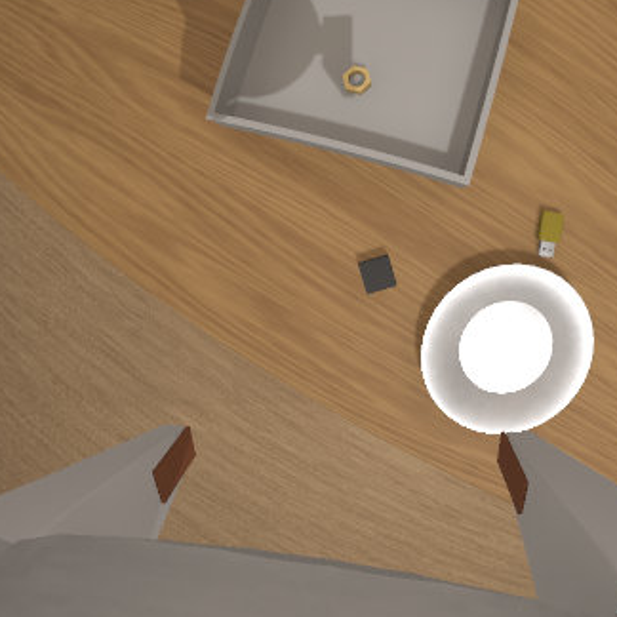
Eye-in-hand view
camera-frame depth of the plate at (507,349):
12.8 inches
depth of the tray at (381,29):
11.3 inches
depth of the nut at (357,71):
11.5 inches
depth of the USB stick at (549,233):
11.5 inches
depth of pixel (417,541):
54.0 inches
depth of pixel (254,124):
11.4 inches
